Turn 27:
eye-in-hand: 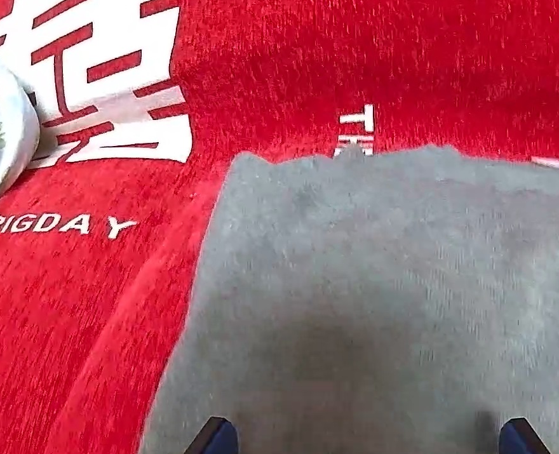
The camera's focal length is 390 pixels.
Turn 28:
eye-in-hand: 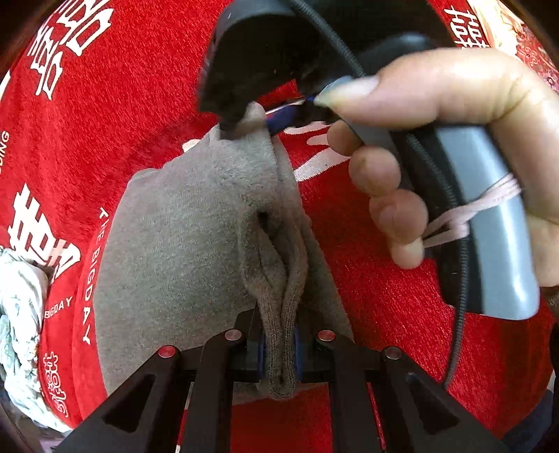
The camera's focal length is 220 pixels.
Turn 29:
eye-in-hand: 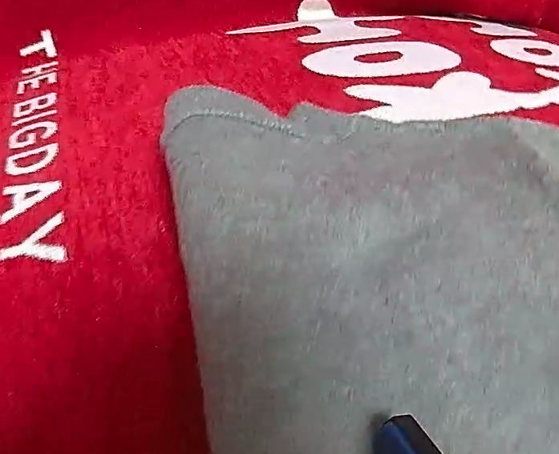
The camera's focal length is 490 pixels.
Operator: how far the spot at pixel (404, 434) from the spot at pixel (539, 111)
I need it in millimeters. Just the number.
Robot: 295
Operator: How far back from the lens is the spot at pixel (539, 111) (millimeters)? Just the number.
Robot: 312
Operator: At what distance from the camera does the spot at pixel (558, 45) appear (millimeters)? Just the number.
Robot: 453
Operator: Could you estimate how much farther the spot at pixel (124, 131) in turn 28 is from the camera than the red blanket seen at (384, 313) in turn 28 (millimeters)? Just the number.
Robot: 118
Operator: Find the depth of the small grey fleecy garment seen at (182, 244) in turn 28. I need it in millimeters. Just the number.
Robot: 145
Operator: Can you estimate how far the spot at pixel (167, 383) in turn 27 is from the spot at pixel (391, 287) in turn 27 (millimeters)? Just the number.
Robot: 106
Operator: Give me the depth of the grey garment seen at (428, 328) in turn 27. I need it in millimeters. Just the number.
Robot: 150
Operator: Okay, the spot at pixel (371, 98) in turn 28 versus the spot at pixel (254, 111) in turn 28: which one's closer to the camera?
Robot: spot at pixel (371, 98) in turn 28
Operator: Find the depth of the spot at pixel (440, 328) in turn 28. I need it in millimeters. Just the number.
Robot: 95
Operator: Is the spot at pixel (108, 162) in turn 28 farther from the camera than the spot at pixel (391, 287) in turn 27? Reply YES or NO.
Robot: YES
